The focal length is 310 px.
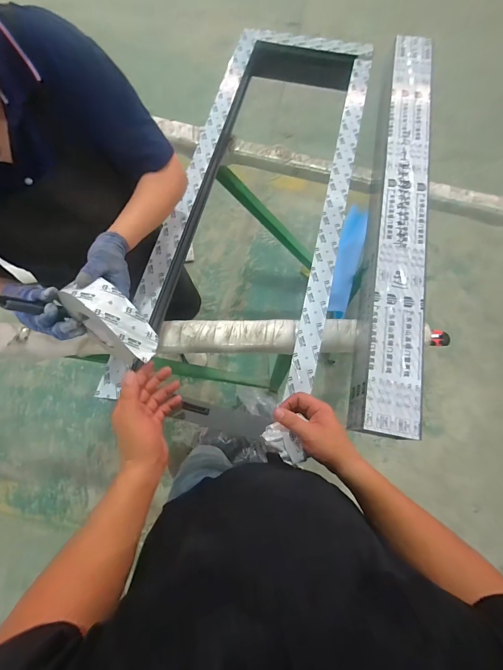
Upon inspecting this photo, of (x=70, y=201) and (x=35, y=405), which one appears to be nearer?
(x=70, y=201)

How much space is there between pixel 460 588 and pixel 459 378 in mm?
1394

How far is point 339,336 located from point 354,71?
0.740m

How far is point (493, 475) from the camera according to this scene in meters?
1.344

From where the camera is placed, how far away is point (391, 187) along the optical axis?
0.741m

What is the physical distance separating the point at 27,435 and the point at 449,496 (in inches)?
74.37

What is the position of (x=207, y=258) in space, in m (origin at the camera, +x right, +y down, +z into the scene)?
(-0.241, -0.417, 1.692)

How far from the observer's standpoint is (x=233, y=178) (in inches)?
41.78

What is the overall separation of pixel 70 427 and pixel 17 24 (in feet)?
4.660

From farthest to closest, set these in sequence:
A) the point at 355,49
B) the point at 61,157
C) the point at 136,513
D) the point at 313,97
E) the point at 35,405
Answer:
the point at 313,97 > the point at 35,405 > the point at 355,49 > the point at 61,157 > the point at 136,513

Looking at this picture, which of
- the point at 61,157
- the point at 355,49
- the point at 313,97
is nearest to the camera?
the point at 61,157

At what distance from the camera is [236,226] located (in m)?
1.810

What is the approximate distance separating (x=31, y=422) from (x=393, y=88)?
6.105 ft

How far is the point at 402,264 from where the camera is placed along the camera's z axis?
679 millimetres

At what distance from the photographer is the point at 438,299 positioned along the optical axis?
158.8cm

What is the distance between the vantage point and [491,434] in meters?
1.410

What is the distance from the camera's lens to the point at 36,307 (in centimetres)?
50.1

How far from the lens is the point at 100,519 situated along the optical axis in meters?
0.385

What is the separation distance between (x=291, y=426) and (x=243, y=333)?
1.026 feet

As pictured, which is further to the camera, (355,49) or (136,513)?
(355,49)

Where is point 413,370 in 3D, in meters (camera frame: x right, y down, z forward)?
(0.317, 0.069, 0.607)

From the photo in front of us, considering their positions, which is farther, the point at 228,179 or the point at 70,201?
the point at 228,179

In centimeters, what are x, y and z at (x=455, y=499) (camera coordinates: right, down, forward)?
(86.9, 70.5, 132.6)
